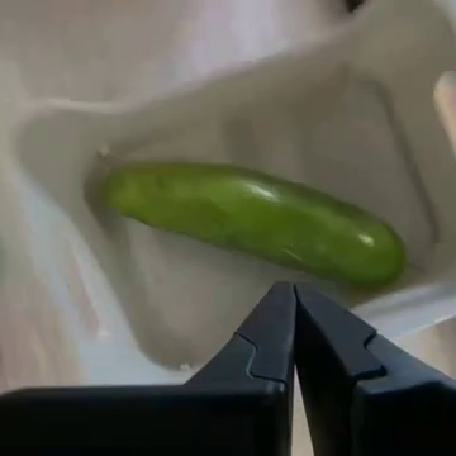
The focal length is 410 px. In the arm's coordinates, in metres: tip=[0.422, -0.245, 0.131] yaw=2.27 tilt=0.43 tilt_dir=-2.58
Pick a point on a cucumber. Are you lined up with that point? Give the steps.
Cucumber: at (255, 222)
Where the gripper would land: (264, 277)
Offset right in the image ≈ -0.007 m
Offset up in the image ≈ 0.028 m
Image right, in the arm's axes = (cos(yaw), sin(yaw)) = (cos(2.27), sin(2.27)) = (-0.644, 0.765)
Image up, in the arm's axes = (-sin(yaw), cos(yaw)) = (-0.765, -0.644)
Move = offset right × image right + offset up × image up = -0.007 × (-0.644, 0.765) + 0.028 × (-0.765, -0.644) = (-0.017, -0.023) m
Goal = tip + move = (0.422, -0.245) + (-0.017, -0.023) = (0.405, -0.268) m
Distance to move = √((-0.017)² + (-0.023)²) = 0.029 m
Lined up (within 0.02 m)? 0.029 ≥ 0.02, so no
